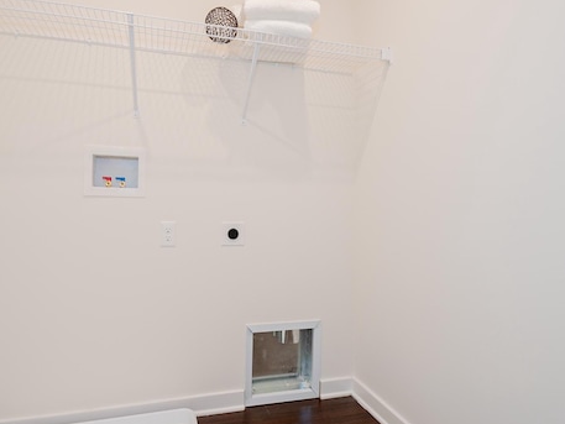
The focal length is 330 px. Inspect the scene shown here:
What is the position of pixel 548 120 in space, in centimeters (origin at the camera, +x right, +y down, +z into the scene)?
(79, -28, 107)

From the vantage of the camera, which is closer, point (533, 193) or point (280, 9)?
point (533, 193)

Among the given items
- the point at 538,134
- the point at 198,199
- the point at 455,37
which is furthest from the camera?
the point at 198,199

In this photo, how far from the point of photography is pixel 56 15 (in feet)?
4.53

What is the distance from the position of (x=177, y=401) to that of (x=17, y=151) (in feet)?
4.72

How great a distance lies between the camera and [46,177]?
1.44m

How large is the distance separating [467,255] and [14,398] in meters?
2.05

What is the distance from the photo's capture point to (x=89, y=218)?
4.97ft

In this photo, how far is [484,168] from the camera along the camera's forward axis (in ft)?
4.15

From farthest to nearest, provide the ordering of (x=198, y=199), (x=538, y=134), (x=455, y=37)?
(x=198, y=199) > (x=455, y=37) > (x=538, y=134)

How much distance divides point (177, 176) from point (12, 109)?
782 mm

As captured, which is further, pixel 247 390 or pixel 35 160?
pixel 247 390

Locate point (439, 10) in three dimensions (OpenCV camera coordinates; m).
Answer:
(0.65, -0.85, 1.44)

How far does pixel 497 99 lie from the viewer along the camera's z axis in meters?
1.21

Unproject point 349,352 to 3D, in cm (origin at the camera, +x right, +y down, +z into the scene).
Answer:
(38, 83, 204)

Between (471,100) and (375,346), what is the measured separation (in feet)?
4.20

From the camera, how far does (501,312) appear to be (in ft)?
4.00

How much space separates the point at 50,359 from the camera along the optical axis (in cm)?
149

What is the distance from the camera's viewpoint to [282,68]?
1826 millimetres

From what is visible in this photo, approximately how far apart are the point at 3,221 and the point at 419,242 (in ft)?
6.17

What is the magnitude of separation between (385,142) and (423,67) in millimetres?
387

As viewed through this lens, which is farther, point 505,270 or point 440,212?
point 440,212

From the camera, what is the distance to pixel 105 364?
157 centimetres
